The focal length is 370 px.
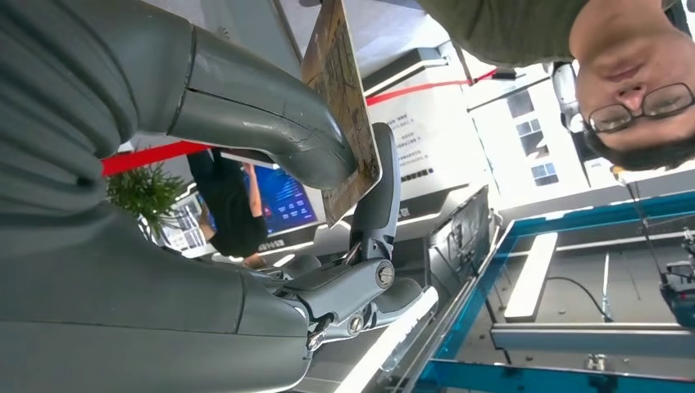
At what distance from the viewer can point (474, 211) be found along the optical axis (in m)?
3.839

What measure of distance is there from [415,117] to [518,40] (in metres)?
5.982

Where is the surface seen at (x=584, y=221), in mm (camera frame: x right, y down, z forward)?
(2677, 304, 4112)

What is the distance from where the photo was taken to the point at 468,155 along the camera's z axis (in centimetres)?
638.9

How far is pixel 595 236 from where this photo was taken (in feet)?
13.567

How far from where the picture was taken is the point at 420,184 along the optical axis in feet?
22.939

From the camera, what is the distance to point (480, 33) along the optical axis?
73.0 cm

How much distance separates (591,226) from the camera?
4081 mm

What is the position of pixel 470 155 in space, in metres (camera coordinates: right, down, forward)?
(2.133, -0.674, 6.392)

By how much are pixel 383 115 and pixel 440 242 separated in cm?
388.7

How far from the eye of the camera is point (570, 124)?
5.839 feet

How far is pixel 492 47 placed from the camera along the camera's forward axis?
29.14 inches

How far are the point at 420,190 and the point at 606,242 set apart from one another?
11.055 ft

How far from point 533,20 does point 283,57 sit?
1.091 meters

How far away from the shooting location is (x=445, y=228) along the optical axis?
11.106 ft

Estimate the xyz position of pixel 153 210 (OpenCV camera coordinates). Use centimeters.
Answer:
(-165.9, 13.9, 312.4)
